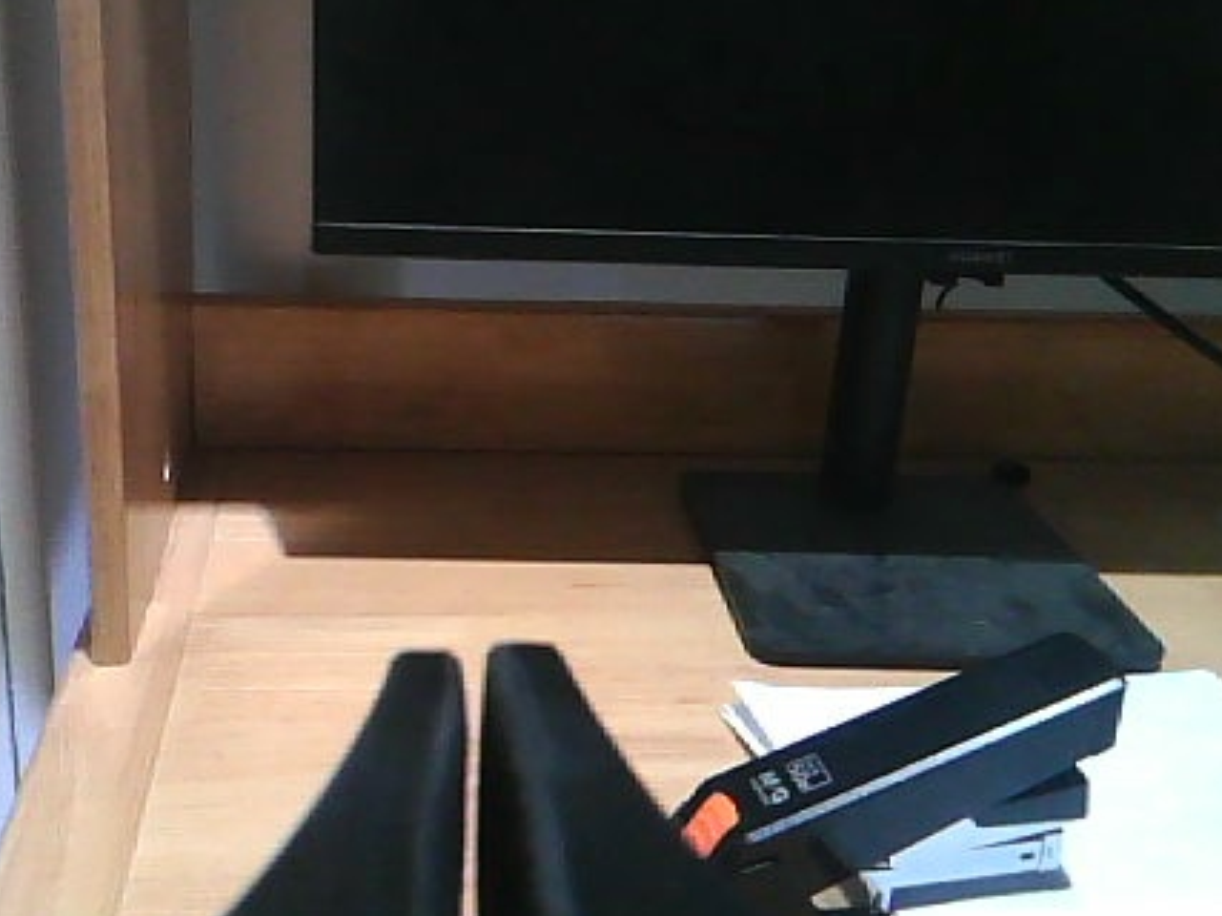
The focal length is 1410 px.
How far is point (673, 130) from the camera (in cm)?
54.8
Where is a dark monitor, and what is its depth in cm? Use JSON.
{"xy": [908, 24], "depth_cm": 54.0}
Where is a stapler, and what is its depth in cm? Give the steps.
Location: (934, 797)
Edges: (881, 707), (961, 897)
Size in the image = sqrt((961 - 881)**2 + (897 - 707)**2) = 206 px
Real size ~ 6.3 cm
Depth = focal length * real size / size in the image = 1410 * 6.3 / 206 = 43.1 cm
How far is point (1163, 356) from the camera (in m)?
0.773
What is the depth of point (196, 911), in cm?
41.3
